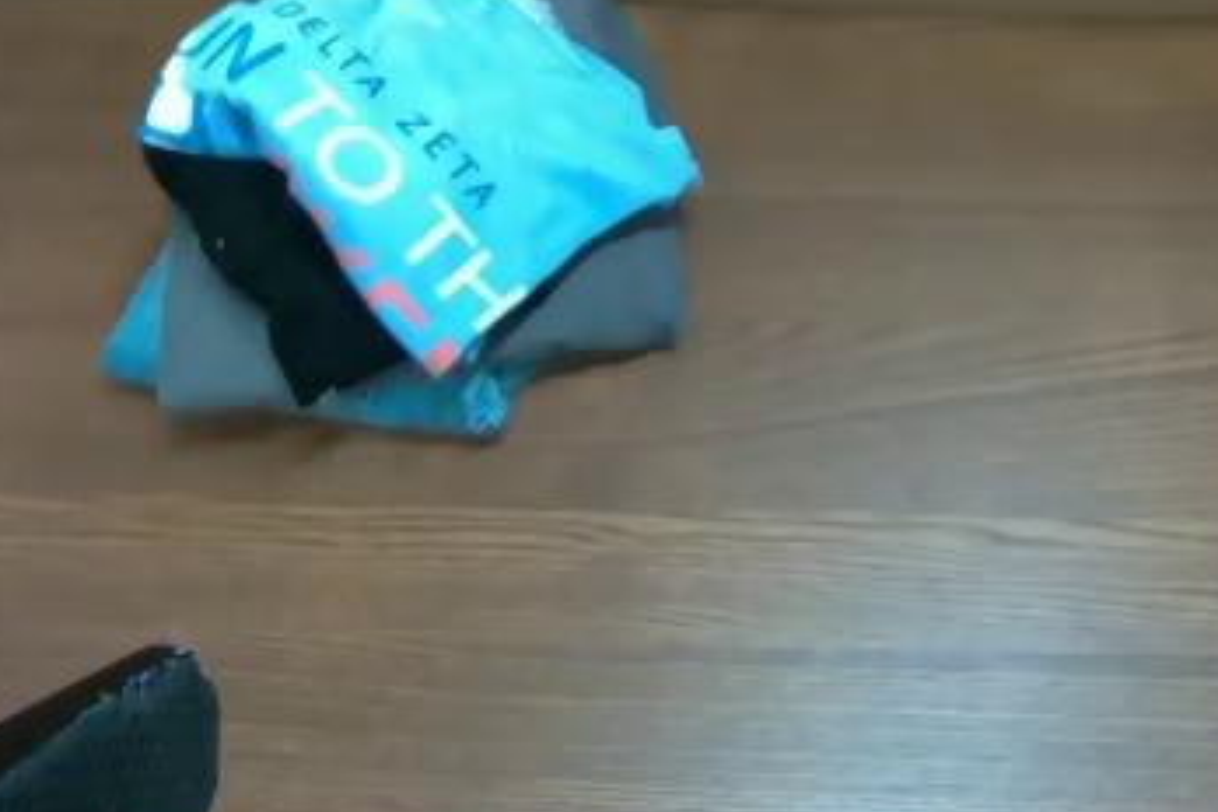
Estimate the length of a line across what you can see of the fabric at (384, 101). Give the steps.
True span ≈ 19.7 cm
Edges: (262, 2), (572, 254)
Apparent span = √((572 − 262)² + (254 − 2)²) = 400 px
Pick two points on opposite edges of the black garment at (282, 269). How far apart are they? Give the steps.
True span ≈ 13.2 cm
Edges: (211, 159), (355, 382)
Apparent span = √((355 − 211)² + (382 − 159)²) = 265 px
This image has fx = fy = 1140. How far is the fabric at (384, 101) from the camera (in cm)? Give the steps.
Depth = focal length × true span ÷ apparent span = 1140 × 19.7 ÷ 400 = 56.1 cm
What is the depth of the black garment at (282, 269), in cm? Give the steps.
Depth = focal length × true span ÷ apparent span = 1140 × 13.2 ÷ 265 = 56.8 cm
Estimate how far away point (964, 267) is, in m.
0.692
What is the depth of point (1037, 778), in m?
0.542
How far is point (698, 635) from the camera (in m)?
0.573
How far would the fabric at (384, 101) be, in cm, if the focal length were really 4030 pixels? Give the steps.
Depth = focal length × true span ÷ apparent span = 4030 × 19.7 ÷ 400 = 198.5 cm
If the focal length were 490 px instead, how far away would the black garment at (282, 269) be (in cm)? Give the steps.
Depth = focal length × true span ÷ apparent span = 490 × 13.2 ÷ 265 = 24.4 cm
